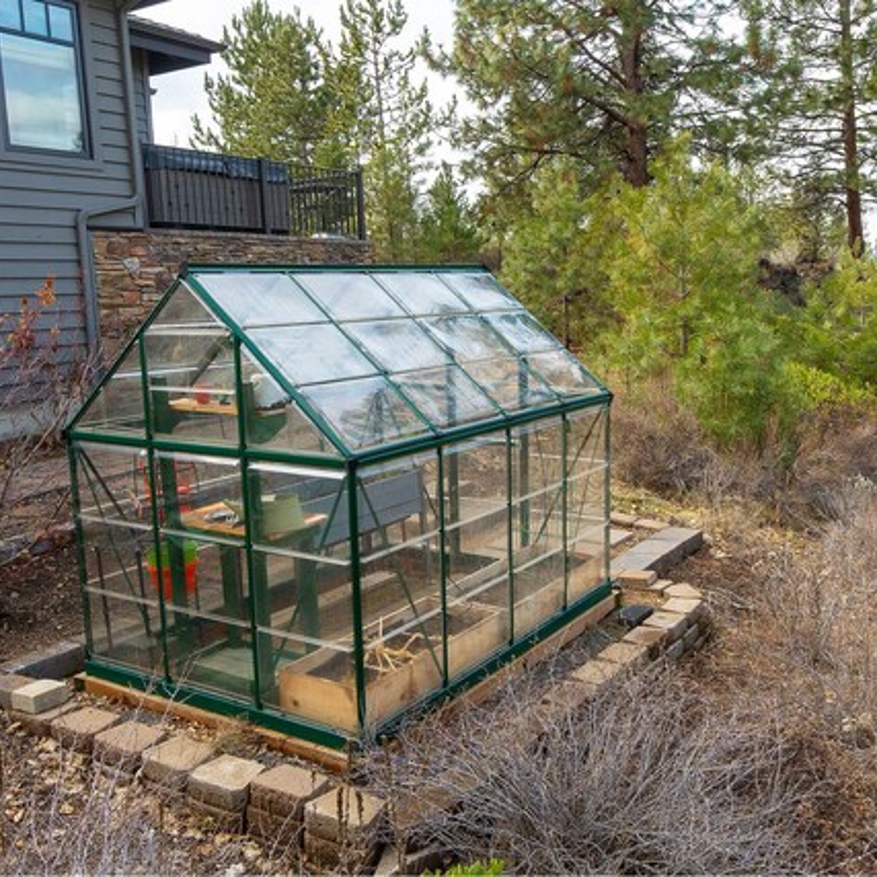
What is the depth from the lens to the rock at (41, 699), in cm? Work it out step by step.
Edges: (12, 709), (69, 683)
Real span parallel to the image plane ≈ 32.6 cm
Span in pixels = √((69 - 12)² + (709 - 683)²) = 63 px
Focal length ≈ 880 px
Distance from the camera = focal length × real span / span in pixels = 880 × 32.6 / 63 = 455.4 cm
